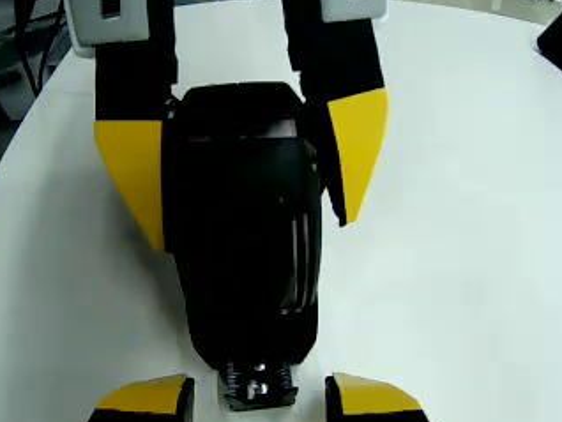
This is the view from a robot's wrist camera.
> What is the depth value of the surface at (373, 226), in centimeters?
About 18.4 cm.
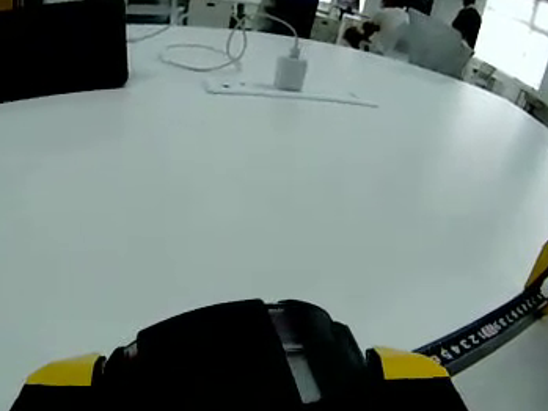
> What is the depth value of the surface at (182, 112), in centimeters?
About 36.6 cm.
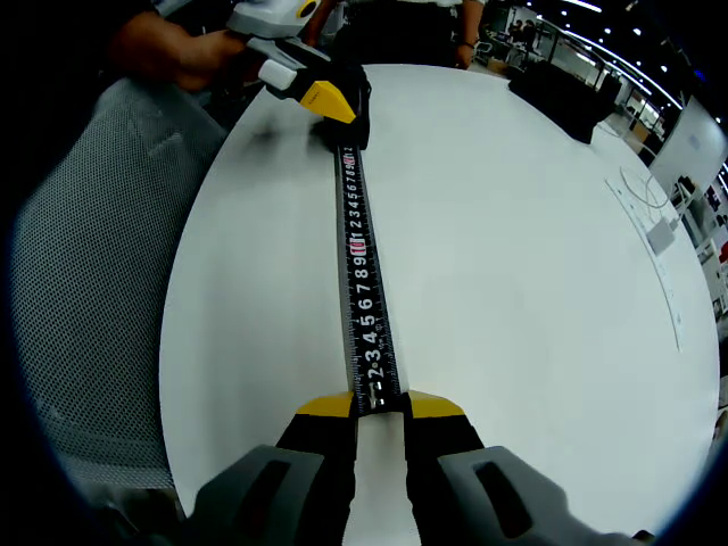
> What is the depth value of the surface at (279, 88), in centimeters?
About 14.9 cm.
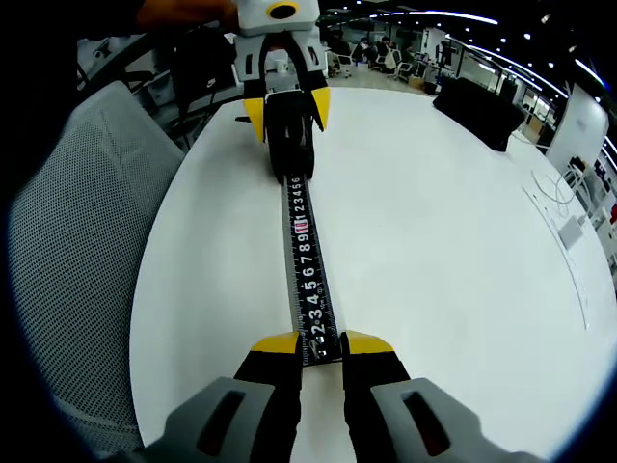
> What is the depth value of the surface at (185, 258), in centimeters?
About 16.0 cm.
